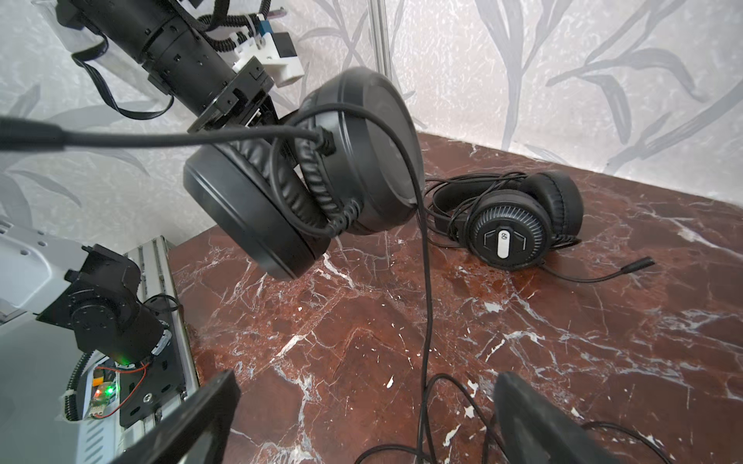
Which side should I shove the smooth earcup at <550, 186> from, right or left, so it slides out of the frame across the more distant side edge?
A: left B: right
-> B: right
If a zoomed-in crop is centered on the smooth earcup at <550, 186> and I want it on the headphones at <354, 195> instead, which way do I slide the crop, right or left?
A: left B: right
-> A: left
